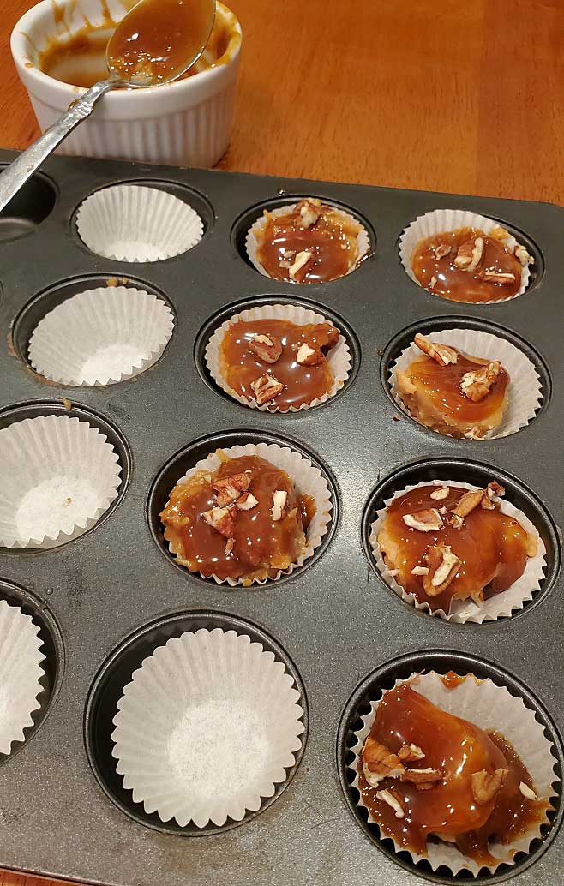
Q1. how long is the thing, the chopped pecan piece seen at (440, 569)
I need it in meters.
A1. around 0.012 meters

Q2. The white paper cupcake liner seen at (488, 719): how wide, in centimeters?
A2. around 4.3 centimeters

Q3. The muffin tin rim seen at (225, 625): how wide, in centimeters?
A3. around 4.9 centimeters

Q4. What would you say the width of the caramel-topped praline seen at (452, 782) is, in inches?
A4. around 1.5 inches

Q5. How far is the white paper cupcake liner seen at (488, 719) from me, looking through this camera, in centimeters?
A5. around 21.7 centimeters

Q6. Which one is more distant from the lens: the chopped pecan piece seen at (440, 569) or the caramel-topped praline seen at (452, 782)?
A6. the chopped pecan piece

